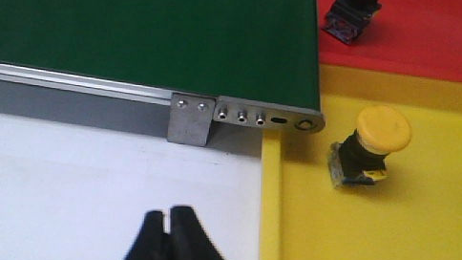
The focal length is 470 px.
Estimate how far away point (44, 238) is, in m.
0.35
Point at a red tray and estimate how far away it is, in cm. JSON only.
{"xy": [421, 32], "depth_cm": 48.6}
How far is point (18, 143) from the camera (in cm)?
39.4
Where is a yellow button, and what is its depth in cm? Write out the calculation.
Location: (385, 132)
Endpoints: (357, 129), (410, 129)
Apparent size = 410 - 357 = 53 px
True size ~ 3.6 cm
Depth = focal length * true size / apparent size = 470 * 3.6 / 53 = 31.9 cm
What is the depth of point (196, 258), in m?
0.09
